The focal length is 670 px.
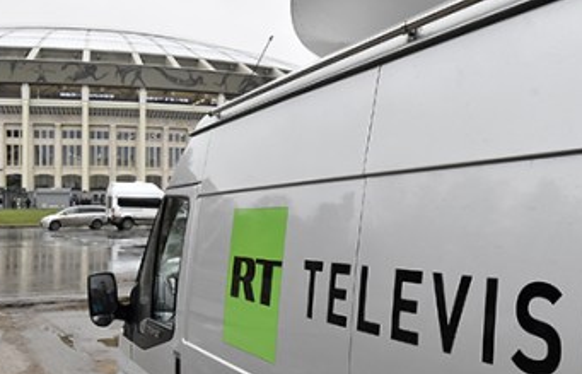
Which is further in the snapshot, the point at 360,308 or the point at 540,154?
the point at 360,308

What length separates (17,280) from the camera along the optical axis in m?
14.7

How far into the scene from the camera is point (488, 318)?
1.41 meters

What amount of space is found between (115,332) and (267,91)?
7.21m

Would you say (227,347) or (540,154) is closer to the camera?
(540,154)

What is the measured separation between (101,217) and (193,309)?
3959 cm

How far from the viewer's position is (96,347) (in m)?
8.22

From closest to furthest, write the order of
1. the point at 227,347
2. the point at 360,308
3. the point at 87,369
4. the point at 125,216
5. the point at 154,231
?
1. the point at 360,308
2. the point at 227,347
3. the point at 154,231
4. the point at 87,369
5. the point at 125,216

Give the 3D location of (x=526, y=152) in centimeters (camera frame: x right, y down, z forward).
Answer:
(50, -7, 140)

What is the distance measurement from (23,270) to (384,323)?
16.7 metres

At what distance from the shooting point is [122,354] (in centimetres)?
402

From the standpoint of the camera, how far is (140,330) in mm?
3673

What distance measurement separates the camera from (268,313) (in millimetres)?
2306

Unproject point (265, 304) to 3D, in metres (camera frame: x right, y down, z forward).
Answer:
(-0.09, 0.41, 2.34)

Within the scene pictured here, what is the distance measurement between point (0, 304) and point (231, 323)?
10084mm

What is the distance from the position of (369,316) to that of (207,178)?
155 centimetres

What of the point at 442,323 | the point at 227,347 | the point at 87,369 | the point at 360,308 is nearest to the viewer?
the point at 442,323

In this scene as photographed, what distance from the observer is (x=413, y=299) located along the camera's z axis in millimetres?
1640

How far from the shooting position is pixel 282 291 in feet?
7.34

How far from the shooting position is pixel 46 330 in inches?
365

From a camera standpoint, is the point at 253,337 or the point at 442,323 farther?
the point at 253,337

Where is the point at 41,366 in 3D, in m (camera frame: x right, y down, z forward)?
(-2.68, 1.93, 7.24)

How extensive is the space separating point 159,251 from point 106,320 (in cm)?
56
